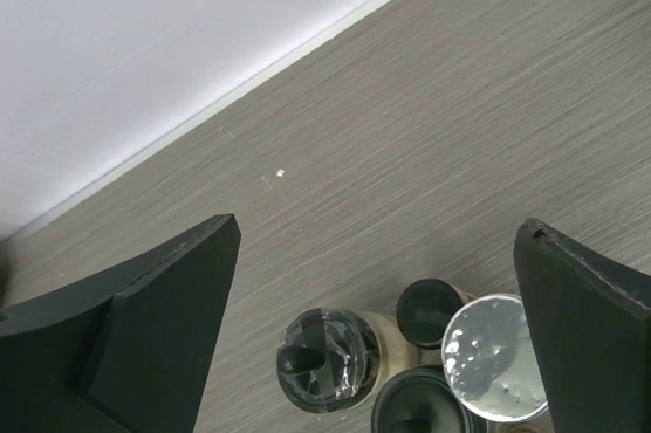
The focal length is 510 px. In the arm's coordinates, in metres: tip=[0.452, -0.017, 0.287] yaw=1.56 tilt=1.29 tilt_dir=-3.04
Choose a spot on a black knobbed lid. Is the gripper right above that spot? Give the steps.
Black knobbed lid: at (327, 351)
Going straight down, the gripper lands at: (504, 319)
Offset right in the image ≈ -0.092 m
Offset up in the image ≈ -0.026 m
Image right, in the arm's axes = (cos(yaw), sin(yaw)) = (cos(1.56), sin(1.56)) = (0.011, 1.000)
Image up, in the arm's axes = (-sin(yaw), cos(yaw)) = (-1.000, 0.011)
Move = offset right × image right + offset up × image up = -0.092 × (0.011, 1.000) + (-0.026) × (-1.000, 0.011) = (0.025, -0.092) m
Goal = tip + move = (0.452, -0.017) + (0.025, -0.092) = (0.477, -0.109) m
Distance to move = √(0.025² + (-0.092)²) = 0.095 m
Lined up (within 0.02 m)? 0.095 ≥ 0.02, so no
